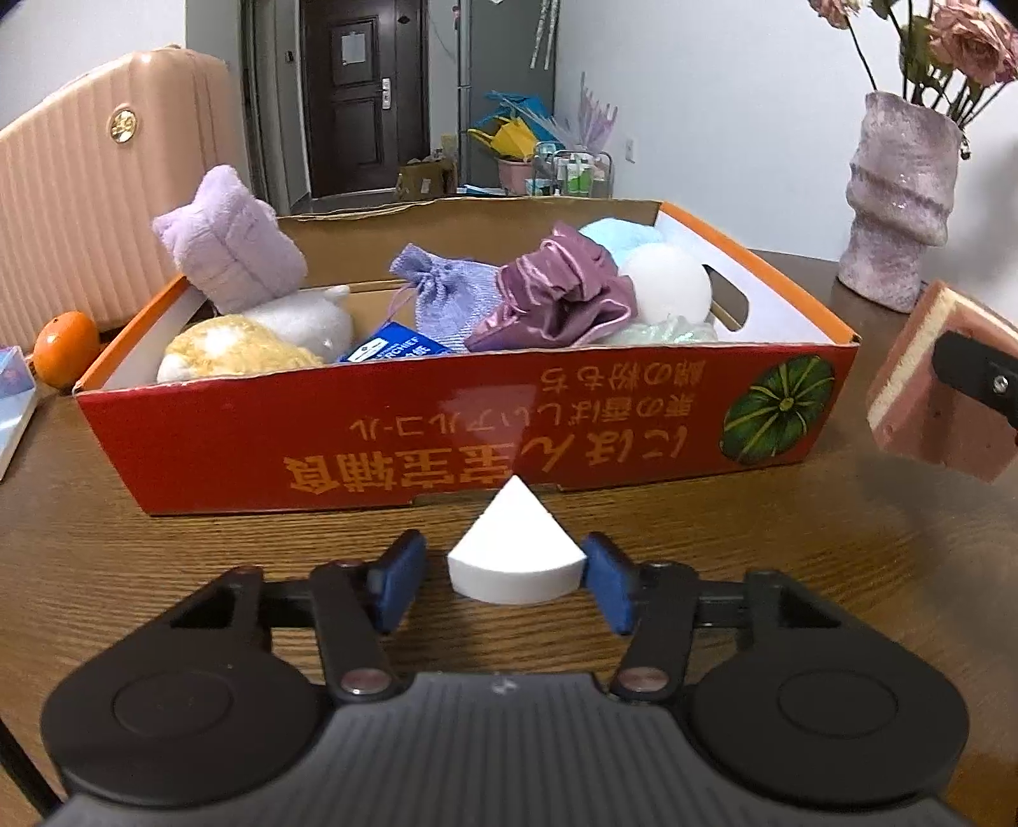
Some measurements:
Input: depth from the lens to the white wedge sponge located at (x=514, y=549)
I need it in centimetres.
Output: roughly 14.5 cm
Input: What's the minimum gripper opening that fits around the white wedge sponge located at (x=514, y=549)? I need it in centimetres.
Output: roughly 3.7 cm
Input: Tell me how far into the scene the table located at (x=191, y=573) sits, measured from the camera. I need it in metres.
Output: roughly 0.153 m
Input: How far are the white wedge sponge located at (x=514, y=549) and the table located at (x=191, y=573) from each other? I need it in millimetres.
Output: roughly 130 mm
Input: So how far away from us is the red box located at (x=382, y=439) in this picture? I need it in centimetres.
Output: roughly 15.8 cm
